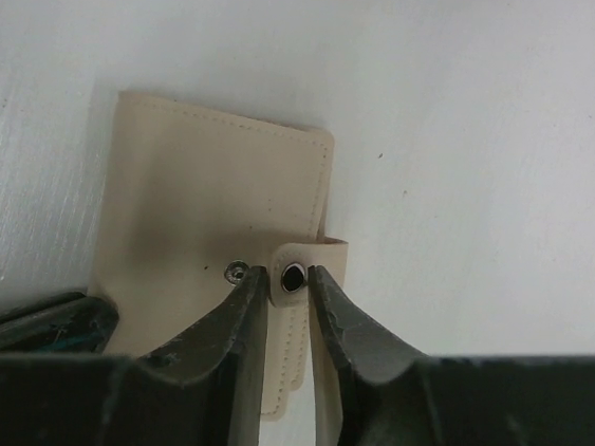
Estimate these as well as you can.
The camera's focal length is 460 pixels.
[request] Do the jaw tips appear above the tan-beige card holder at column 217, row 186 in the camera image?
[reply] No.
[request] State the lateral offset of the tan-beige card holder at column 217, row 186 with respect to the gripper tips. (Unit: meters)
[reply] About 0.023 meters left, I think.
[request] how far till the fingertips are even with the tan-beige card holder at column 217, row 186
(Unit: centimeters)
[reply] About 2.3 centimeters.
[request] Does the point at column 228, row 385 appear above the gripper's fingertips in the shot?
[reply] No.
